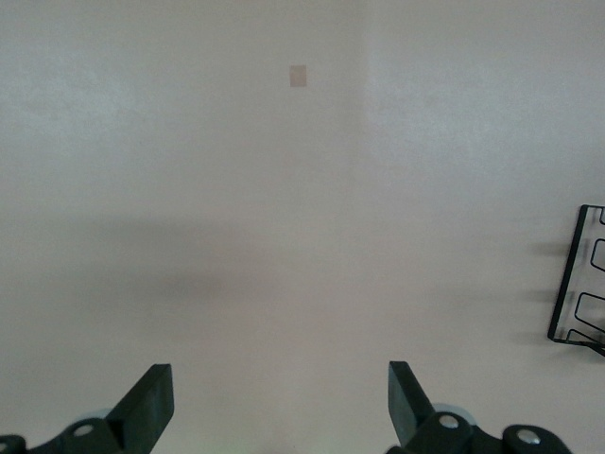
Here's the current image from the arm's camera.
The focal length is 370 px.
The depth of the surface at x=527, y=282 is 58.6 cm.
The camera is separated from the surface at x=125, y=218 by 56.2 cm.
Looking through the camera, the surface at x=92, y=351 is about 60.2 cm away.
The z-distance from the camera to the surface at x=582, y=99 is 53.6 cm.
